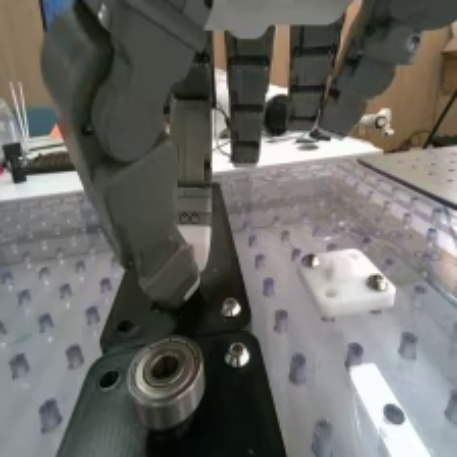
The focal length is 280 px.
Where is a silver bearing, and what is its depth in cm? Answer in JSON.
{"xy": [166, 382], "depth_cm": 8.3}
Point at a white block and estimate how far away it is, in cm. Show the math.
Position in the image: (347, 282)
Edge pixels: (309, 287), (383, 276)
Apparent span = sqrt((383 - 309)**2 + (287 - 276)**2) = 75 px
Actual span ~ 3.7 cm
Distance from the camera = focal length * actual span / apparent span = 280 * 3.7 / 75 = 13.8 cm
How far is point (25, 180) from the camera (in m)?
0.707
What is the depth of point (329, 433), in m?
0.092
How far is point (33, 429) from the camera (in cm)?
10.2
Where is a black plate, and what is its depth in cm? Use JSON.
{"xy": [229, 398], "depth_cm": 9.4}
